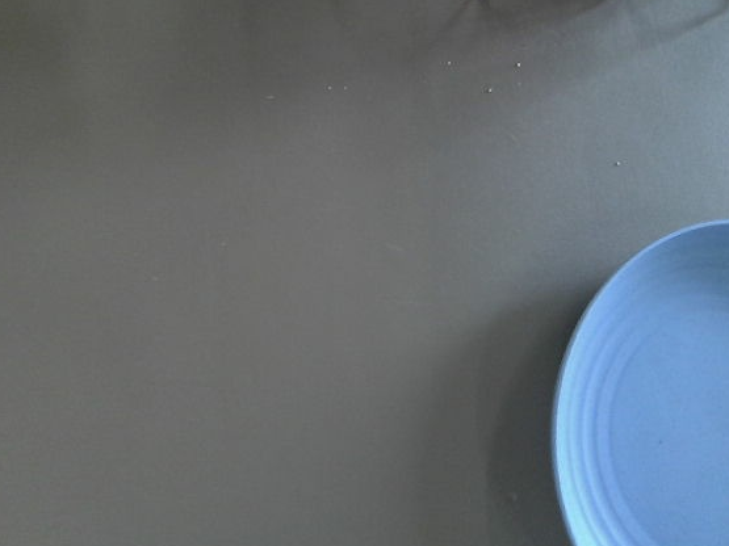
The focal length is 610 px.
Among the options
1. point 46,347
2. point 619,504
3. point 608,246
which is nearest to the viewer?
point 46,347

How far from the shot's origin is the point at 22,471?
263 mm

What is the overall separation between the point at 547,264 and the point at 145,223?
8.01 inches

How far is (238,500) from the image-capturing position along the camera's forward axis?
10.92 inches

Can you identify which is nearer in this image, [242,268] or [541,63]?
[242,268]

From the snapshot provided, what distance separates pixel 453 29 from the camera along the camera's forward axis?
333mm

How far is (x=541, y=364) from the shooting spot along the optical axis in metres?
0.31

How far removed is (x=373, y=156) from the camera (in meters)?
0.31

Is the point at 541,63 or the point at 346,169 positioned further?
the point at 541,63

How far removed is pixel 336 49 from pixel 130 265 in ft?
0.50

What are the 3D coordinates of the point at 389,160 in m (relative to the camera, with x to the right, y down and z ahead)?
(0.013, -0.058, 0.315)

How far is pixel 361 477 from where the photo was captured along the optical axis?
28.9 cm

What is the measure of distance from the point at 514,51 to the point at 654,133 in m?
0.09

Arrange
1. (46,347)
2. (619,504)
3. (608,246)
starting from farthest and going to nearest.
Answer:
(608,246), (619,504), (46,347)

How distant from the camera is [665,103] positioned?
351mm

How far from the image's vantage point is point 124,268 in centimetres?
28.3

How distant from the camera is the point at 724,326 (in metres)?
0.33

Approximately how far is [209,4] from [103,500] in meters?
0.24

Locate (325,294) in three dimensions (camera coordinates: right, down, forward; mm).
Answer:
(-19, 11, 298)

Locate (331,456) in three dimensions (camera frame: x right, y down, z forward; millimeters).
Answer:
(-15, 86, 288)

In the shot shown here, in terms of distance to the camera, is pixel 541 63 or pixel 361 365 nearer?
pixel 361 365

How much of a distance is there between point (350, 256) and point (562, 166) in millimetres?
129

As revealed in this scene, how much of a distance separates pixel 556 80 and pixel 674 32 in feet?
0.29
